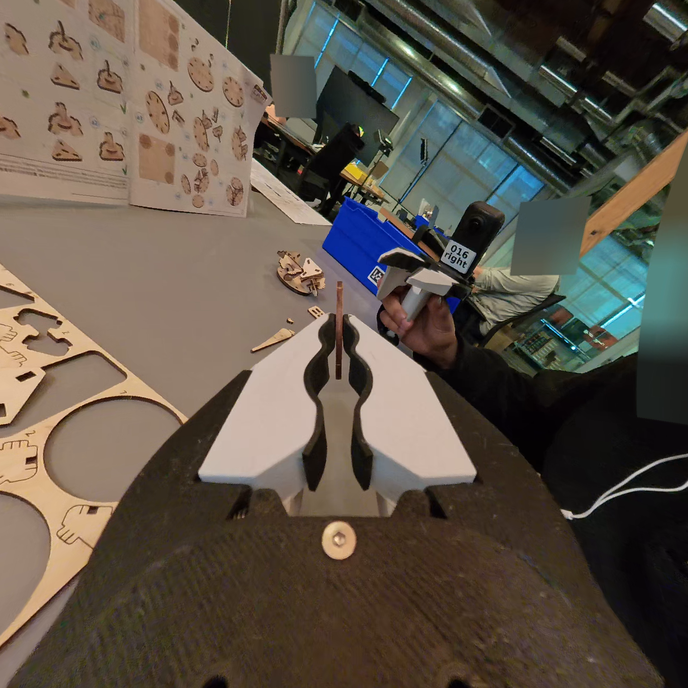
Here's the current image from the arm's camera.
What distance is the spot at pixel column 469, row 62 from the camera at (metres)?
3.941 metres
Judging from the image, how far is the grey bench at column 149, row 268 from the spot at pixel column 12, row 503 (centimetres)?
18.1 centimetres
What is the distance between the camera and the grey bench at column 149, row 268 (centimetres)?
23.4 centimetres
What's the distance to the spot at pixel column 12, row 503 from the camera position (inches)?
4.1 inches
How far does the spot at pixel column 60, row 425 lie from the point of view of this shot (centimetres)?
12.8 centimetres
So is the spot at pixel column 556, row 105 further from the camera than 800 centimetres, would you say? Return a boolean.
false
